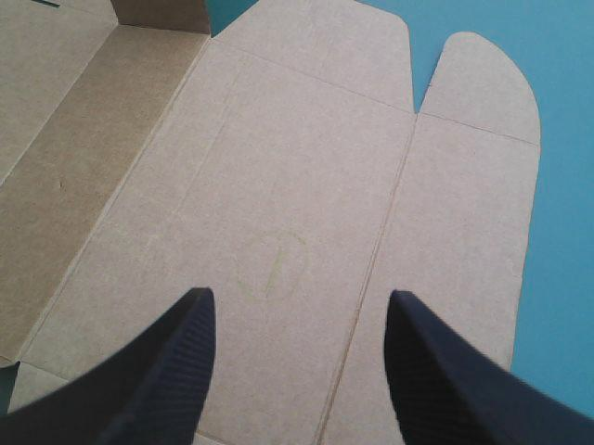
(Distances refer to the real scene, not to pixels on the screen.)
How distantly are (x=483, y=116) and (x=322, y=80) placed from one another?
137 millimetres

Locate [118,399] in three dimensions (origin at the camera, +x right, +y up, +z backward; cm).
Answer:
(-2.7, -3.0, -7.0)

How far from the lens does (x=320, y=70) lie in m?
0.400

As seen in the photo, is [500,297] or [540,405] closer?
[540,405]

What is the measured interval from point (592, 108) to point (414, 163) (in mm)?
163

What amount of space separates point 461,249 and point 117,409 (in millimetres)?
299

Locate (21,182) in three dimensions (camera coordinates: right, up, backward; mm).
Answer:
(-204, 14, -345)

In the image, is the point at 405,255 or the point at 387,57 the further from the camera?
the point at 387,57

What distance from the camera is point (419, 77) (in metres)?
0.399

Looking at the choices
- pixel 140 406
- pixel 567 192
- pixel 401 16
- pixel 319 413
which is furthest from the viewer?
pixel 401 16

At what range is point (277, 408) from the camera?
0.923ft

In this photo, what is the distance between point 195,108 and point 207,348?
11.65 inches

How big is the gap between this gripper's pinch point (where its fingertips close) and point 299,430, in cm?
18.7

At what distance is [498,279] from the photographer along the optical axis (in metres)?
0.319

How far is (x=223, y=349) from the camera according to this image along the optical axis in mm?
295

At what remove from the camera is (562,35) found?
1.384 feet

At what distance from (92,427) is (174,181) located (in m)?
0.296

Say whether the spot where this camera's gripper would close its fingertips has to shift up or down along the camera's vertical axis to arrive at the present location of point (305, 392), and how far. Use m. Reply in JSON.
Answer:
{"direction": "down", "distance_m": 0.087}

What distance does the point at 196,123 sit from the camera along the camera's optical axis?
0.371 metres

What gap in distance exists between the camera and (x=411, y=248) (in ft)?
1.078

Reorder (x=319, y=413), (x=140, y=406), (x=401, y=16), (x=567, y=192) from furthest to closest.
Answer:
(x=401, y=16), (x=567, y=192), (x=319, y=413), (x=140, y=406)

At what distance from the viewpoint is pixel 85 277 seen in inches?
12.29

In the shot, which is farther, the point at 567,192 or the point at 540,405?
the point at 567,192

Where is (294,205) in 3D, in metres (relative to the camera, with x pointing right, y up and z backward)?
(-0.001, -0.003, -0.341)

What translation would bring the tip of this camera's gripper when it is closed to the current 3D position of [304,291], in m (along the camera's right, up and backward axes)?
(0.005, -0.030, -0.191)

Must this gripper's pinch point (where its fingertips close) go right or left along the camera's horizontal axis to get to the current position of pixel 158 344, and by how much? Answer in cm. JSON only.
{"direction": "left", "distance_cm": 2.8}

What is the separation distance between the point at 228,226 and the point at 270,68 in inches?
6.02
